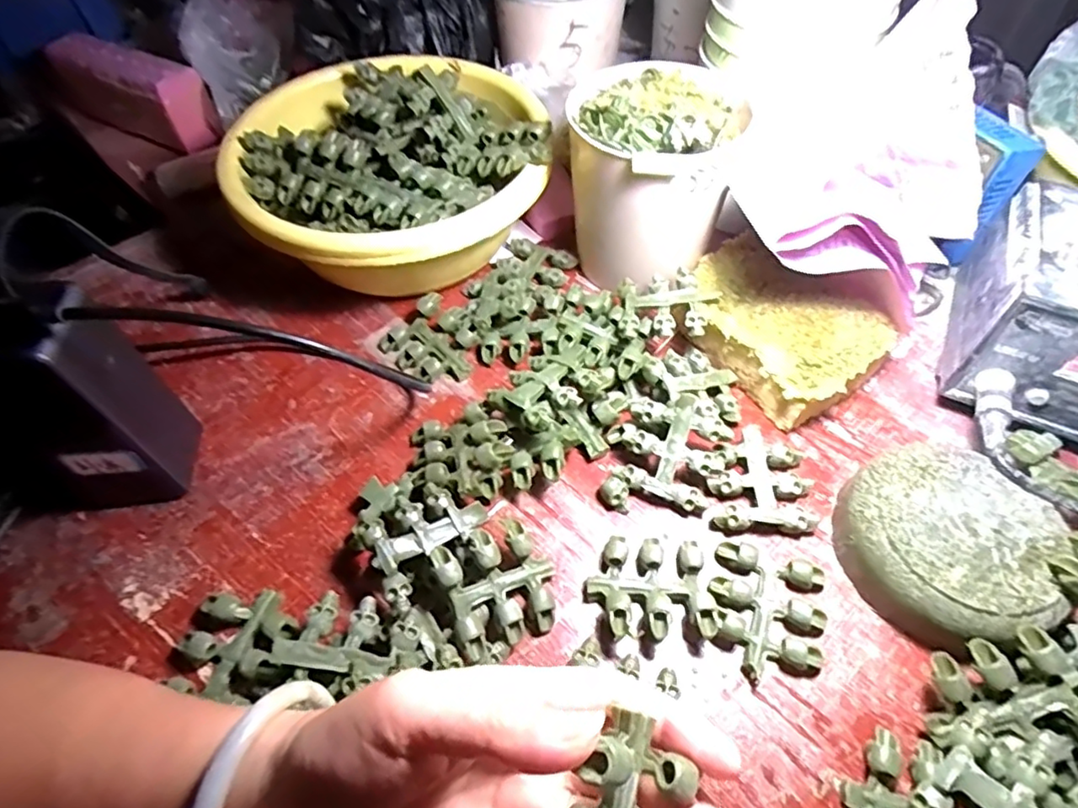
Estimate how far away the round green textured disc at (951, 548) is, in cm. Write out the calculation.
Edges: (832, 543), (1069, 543)
True span ~ 12.2 cm
Span in the image = 1069 - 832 = 237 px
Focal length ~ 600 px
Distance = focal length * true span / span in the image = 600 * 12.2 / 237 = 30.9 cm
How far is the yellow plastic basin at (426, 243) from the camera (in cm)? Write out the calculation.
Edges: (216, 175), (550, 175)
True span ~ 24.8 cm
Span in the image = 550 - 216 = 334 px
Distance = focal length * true span / span in the image = 600 * 24.8 / 334 = 44.6 cm
